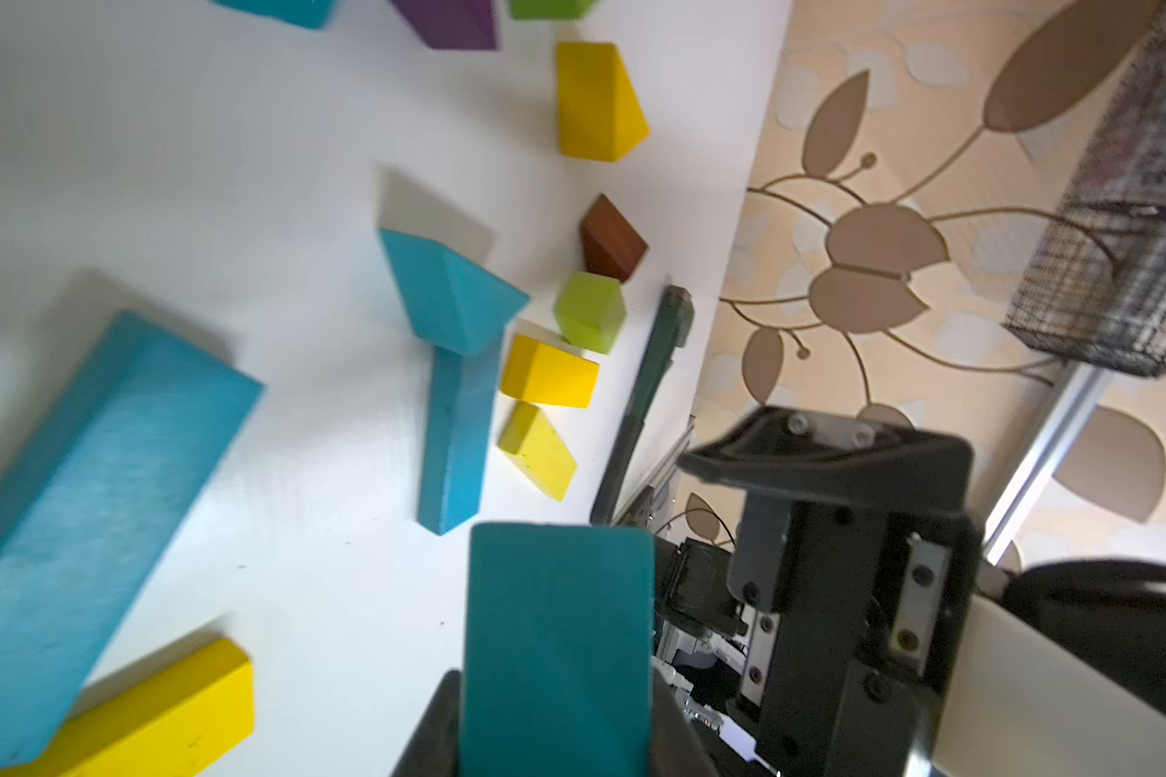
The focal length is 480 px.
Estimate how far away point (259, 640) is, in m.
0.164
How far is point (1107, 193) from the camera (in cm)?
40.9
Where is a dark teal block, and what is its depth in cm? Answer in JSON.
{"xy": [145, 376], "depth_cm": 10.0}
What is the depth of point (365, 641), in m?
0.214
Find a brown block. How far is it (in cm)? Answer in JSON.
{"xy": [613, 246], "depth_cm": 27.3}
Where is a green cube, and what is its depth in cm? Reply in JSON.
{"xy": [589, 308], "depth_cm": 26.3}
